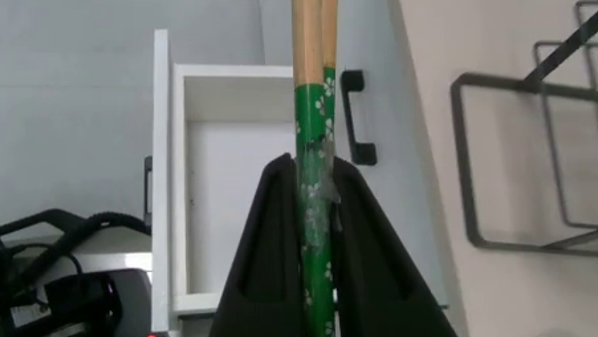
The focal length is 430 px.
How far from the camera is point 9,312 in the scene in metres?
0.704

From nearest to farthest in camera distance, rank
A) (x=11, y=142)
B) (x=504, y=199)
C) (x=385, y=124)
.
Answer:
(x=504, y=199)
(x=385, y=124)
(x=11, y=142)

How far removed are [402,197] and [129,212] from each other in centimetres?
78.5

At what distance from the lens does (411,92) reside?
1.012ft

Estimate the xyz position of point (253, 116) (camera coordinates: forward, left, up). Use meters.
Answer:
(0.696, 0.075, 0.083)

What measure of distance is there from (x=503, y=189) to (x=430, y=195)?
0.045m

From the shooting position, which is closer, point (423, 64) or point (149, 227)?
point (423, 64)

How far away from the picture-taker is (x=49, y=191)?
985 mm

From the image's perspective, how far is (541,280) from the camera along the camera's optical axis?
27.0 cm

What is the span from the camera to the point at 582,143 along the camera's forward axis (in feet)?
1.012

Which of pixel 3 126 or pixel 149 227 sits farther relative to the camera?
pixel 3 126

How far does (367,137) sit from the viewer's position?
0.433 metres

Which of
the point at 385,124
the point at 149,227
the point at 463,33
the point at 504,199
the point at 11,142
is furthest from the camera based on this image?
the point at 11,142

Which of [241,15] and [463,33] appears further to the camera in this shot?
[241,15]

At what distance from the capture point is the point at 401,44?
1.064 ft

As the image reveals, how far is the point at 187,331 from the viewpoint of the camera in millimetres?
746

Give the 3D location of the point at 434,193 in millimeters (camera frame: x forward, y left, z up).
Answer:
(283, -86, -16)

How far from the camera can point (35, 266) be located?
27.46 inches

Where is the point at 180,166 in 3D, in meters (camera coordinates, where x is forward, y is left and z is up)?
(0.555, 0.155, 0.002)

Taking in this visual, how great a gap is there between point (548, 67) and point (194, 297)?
40.9 centimetres

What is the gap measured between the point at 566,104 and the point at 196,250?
0.503 m

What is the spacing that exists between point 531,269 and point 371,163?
6.95 inches

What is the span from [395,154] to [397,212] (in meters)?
0.050
